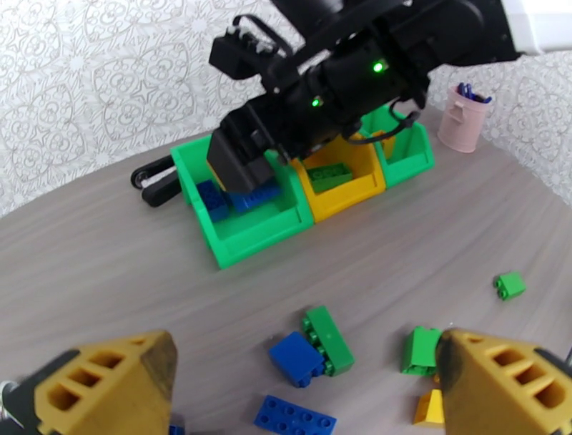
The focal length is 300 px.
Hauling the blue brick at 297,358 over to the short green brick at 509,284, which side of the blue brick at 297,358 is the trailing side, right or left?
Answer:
Left
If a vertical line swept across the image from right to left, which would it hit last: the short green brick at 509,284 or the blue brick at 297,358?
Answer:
The blue brick
